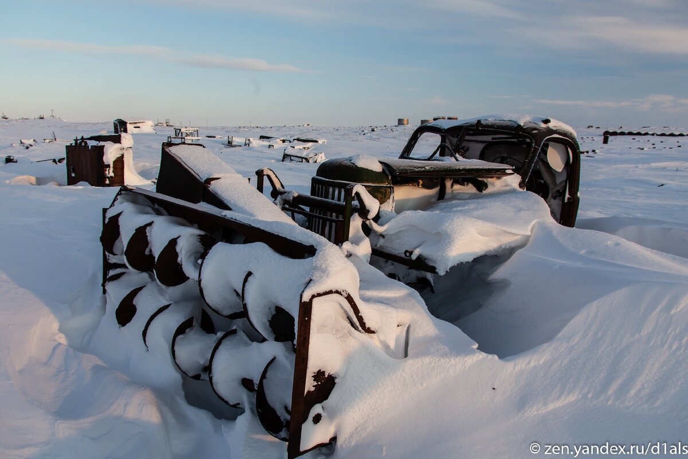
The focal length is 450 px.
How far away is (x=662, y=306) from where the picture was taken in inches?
91.6

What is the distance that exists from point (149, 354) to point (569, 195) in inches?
177

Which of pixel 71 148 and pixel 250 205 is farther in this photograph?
pixel 71 148

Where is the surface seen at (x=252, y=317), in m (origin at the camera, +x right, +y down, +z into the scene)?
(-0.43, 0.41, 2.11)

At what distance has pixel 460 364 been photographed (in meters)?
2.12

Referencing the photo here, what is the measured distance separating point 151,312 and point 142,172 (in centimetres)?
981

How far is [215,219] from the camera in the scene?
277 cm

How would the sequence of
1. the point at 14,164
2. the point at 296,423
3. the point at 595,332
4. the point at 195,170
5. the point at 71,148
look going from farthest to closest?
the point at 14,164, the point at 71,148, the point at 195,170, the point at 595,332, the point at 296,423

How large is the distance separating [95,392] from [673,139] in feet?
139

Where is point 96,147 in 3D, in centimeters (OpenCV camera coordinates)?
(-512, -170, 928)

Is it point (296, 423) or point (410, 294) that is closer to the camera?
point (296, 423)

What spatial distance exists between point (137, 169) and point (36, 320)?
964 centimetres

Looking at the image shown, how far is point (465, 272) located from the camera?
3746mm

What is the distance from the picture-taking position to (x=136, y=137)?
26703 millimetres

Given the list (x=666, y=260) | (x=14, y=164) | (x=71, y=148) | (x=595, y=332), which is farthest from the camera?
(x=14, y=164)

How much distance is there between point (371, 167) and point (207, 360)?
1922 mm

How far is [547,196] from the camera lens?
5.21 metres

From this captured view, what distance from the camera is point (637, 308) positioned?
2.36m

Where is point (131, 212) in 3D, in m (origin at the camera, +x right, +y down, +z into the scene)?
(-1.60, -0.13, 3.38)

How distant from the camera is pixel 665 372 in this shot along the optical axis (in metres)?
2.16

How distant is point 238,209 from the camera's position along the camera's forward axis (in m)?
3.09

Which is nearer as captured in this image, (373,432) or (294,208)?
(373,432)

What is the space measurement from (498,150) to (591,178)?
9.34 m
